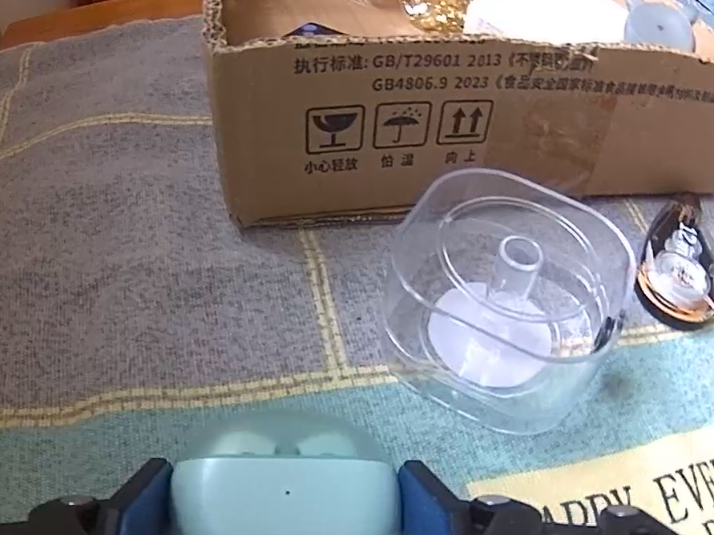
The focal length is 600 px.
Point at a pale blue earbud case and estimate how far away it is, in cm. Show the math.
Location: (283, 513)
Edge pixels: (169, 500), (401, 512)
Size in pixels = √((401 - 169)² + (512 - 500)²) = 232 px
Real size ≈ 5.4 cm
Distance = focal length · real size / size in pixels = 600 · 5.4 / 232 = 14.0 cm
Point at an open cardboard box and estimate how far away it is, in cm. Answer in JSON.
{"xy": [454, 130], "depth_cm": 20.4}
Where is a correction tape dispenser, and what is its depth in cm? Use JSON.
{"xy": [679, 272], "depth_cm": 20.3}
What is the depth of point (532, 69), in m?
0.185
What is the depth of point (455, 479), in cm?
16.9
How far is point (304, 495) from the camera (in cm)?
13.2
